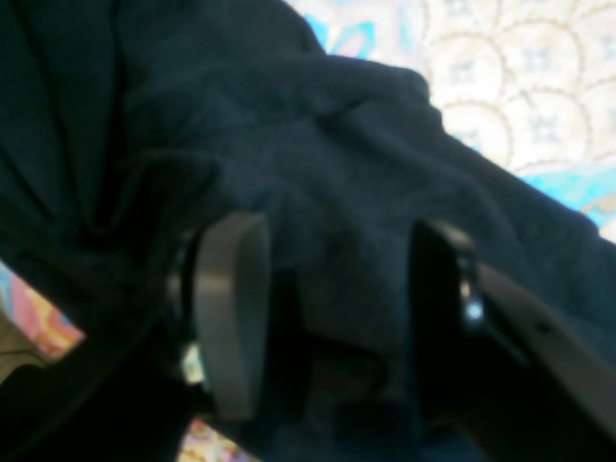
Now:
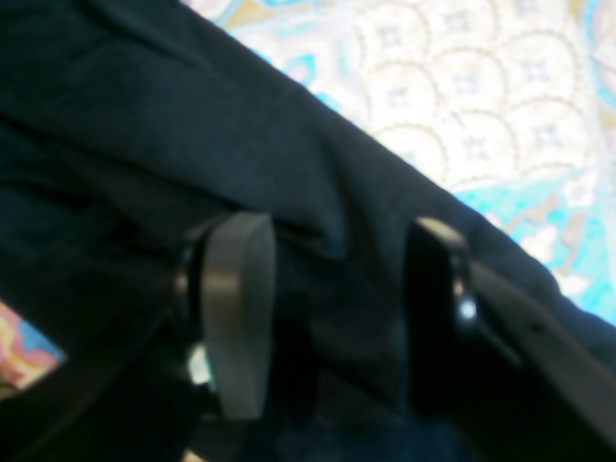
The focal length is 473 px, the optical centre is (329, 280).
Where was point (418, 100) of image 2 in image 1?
[484, 75]
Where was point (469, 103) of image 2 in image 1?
[541, 80]
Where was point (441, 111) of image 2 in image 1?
[509, 88]
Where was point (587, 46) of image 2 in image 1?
out of view
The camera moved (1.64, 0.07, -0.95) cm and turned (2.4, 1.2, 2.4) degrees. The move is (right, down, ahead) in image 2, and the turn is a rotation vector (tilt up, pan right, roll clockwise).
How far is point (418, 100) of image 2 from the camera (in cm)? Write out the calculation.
Match in image 1: (484, 75)
Lens distortion: small
With the camera's turn undone = (484, 75) rotated by (-2.4, -1.2, -2.4) degrees = (462, 93)
Parallax in x = 462 - 418 = 44 px
Pixels from centre = 462 - 329 = 133 px
Depth = (focal length × move right - pixels from centre × move ahead) / parallax = (473 × 1.64 - 133 × (-0.95)) / 44 = (775.72 - (-126.35)) / 44 = 902.07 / 44 = 20.5 cm
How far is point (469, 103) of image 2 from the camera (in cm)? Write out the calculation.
Match in image 1: (541, 80)
Lens distortion: small
With the camera's turn undone = (541, 80) rotated by (-2.4, -1.2, -2.4) degrees = (518, 96)
Parallax in x = 518 - 469 = 49 px
Pixels from centre = 518 - 329 = 189 px
Depth = (focal length × move right - pixels from centre × move ahead) / parallax = (473 × 1.64 - 189 × (-0.95)) / 49 = (775.72 - (-179.55)) / 49 = 955.27 / 49 = 19.5 cm
